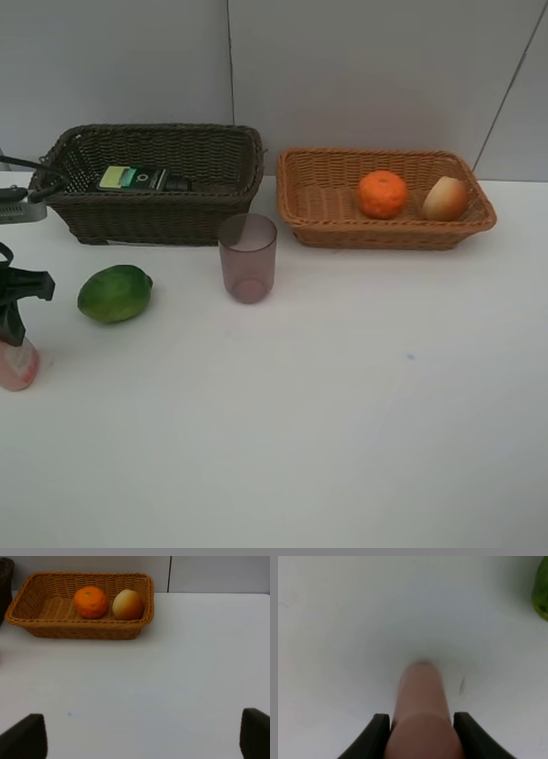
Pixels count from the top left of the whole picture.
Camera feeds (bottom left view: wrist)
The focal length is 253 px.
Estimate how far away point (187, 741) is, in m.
0.395
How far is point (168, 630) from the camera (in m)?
0.580
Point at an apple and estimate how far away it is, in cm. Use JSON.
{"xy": [127, 604], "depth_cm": 52.5}
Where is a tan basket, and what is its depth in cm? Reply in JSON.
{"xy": [80, 631], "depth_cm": 52.8}
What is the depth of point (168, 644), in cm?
54.8
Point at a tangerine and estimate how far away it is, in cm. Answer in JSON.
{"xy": [91, 602], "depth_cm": 55.6}
